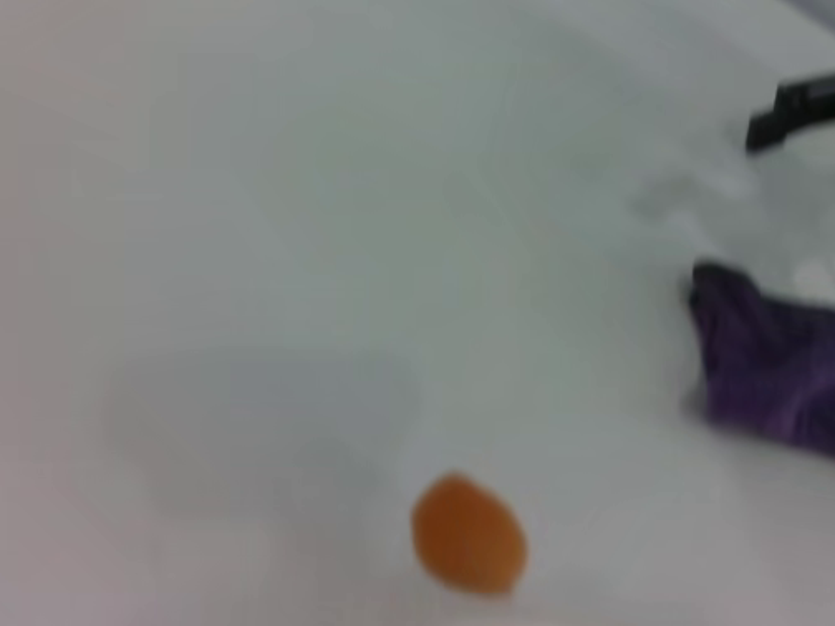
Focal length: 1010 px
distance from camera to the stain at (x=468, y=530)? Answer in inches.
13.1 inches

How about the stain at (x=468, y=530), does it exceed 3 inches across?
nope

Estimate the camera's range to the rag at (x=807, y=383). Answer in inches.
17.1 inches

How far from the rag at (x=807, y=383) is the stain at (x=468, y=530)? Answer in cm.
18.3 centimetres

